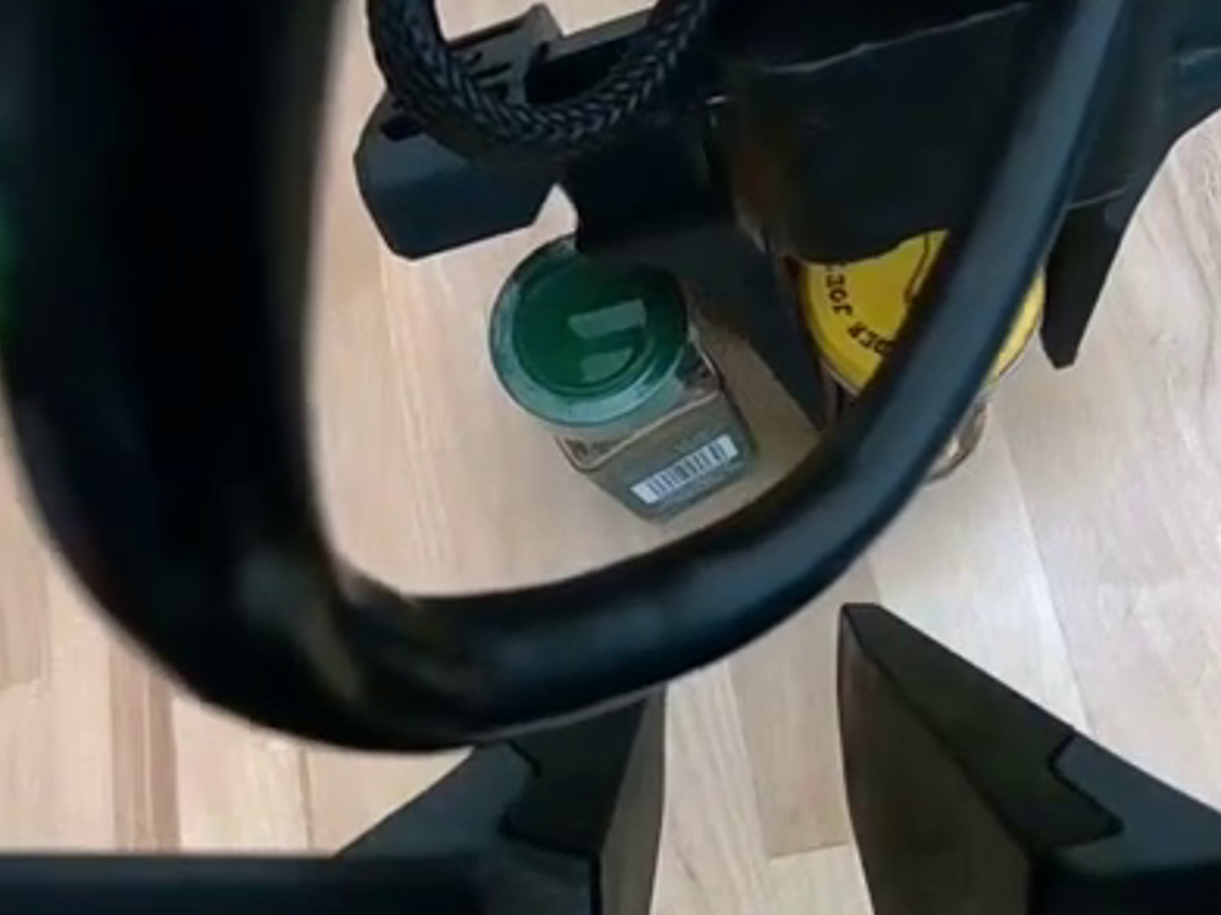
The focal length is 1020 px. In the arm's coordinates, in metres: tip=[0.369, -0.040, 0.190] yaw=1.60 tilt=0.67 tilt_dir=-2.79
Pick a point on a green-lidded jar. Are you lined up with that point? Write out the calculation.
Green-lidded jar: pixel (598, 341)
Spot straight below the gripper: (856, 705)
Offset right in the picture ≈ -0.044 m
Offset up in the picture ≈ 0.072 m
Picture right, in the arm's axes = (cos(yaw), sin(yaw)) = (cos(1.60), sin(1.60)) = (-0.029, 1.000)
Picture up, in the arm's axes = (-sin(yaw), cos(yaw)) = (-1.000, -0.029)
Move = offset right × picture right + offset up × picture up = -0.044 × (-0.029, 1.000) + 0.072 × (-1.000, -0.029) = (-0.071, -0.046) m
Goal = tip + move = (0.369, -0.040) + (-0.071, -0.046) = (0.298, -0.086) m
Length of the move = √((-0.071)² + (-0.046)²) = 0.085 m
Lined up (within 0.02 m)? 0.085 ≥ 0.02, so no
